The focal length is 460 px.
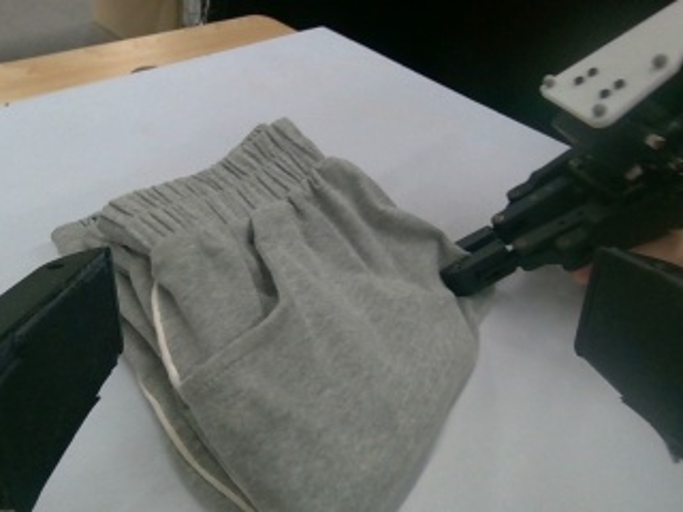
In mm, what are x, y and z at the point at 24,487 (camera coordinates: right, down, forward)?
(-44, 32, 60)

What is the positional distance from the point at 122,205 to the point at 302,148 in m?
0.11

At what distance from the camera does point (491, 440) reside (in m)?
0.23

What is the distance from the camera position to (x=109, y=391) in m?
0.20

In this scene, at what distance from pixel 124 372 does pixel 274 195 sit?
0.12 metres

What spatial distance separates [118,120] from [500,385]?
0.32 metres

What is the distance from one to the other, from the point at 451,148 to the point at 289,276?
0.901 feet

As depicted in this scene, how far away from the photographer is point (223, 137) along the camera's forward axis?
14.26 inches

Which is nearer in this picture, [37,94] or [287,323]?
[287,323]

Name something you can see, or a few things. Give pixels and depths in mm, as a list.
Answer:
- shorts (306,321): 213 mm

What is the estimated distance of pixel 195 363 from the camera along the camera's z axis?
0.17m

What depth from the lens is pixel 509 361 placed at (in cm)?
27.3

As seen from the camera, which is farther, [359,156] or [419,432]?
[359,156]

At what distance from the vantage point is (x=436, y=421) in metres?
0.20

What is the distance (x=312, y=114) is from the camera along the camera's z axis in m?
0.42

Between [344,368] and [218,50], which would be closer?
[344,368]

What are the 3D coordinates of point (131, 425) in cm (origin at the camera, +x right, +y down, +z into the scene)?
(-9.0, 7.3, 19.0)

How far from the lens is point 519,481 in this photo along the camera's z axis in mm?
222
